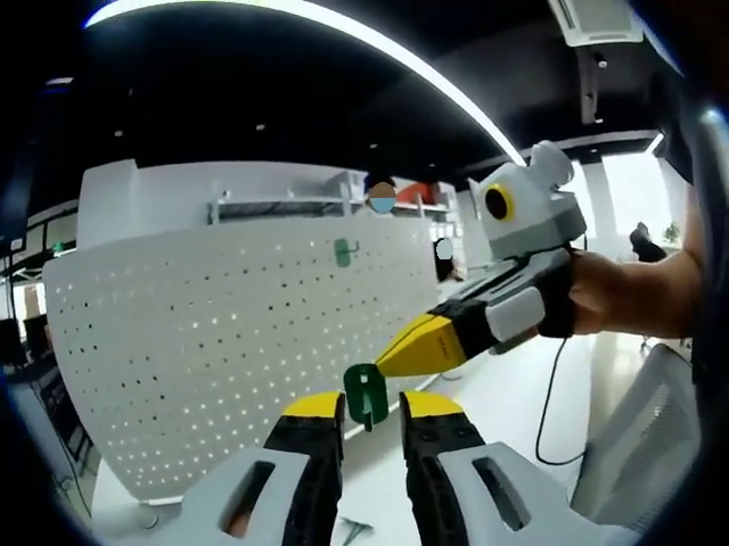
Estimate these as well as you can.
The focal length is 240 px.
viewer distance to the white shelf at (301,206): 2651mm
